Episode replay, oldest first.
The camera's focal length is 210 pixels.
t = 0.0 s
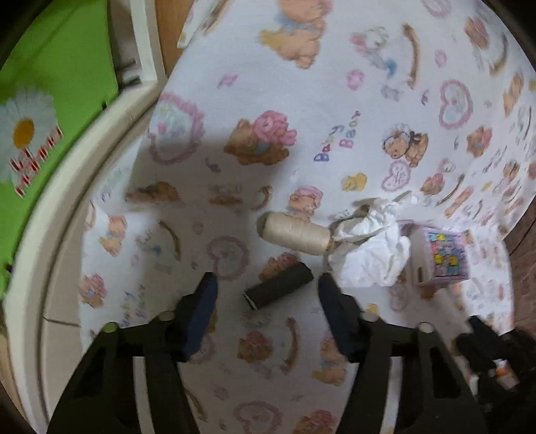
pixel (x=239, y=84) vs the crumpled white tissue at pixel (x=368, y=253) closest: Pixel (x=239, y=84).
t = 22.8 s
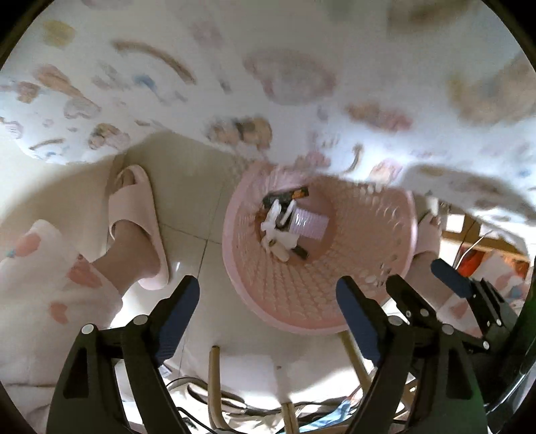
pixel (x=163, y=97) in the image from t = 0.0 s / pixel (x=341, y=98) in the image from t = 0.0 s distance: 8 cm.
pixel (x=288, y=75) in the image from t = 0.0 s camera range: 7 cm.
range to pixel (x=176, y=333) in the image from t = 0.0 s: 7 cm.
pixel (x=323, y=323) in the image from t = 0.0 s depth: 14 cm.
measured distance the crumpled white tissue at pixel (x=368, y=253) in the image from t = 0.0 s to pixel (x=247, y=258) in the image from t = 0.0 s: 9 cm.
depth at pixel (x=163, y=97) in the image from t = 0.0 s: 7 cm.
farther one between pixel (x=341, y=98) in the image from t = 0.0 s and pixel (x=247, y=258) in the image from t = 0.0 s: Pixel (x=247, y=258) in the image from t = 0.0 s.
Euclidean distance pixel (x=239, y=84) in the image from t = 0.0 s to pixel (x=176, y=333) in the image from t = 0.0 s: 10 cm.
